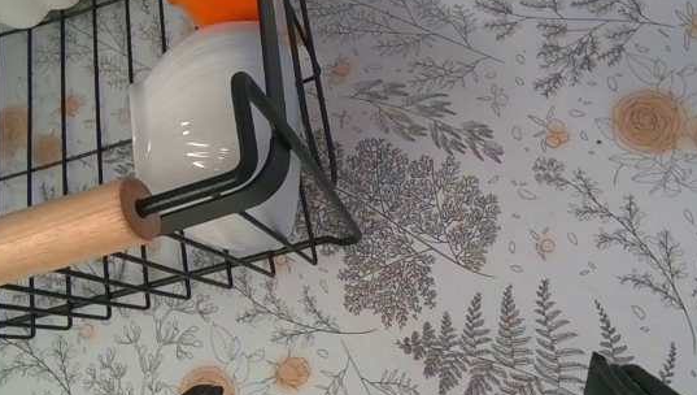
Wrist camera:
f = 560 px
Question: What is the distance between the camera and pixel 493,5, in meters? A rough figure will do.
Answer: Somewhere near 0.36 m.

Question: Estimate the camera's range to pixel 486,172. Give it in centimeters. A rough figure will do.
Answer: 33 cm.

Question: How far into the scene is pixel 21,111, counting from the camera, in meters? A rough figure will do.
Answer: Maybe 0.44 m.

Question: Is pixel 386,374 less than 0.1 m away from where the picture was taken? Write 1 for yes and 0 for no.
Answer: 0

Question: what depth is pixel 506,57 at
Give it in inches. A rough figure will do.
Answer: Looks like 14 in.

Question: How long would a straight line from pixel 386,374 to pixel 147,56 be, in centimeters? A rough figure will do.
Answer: Looks like 28 cm.

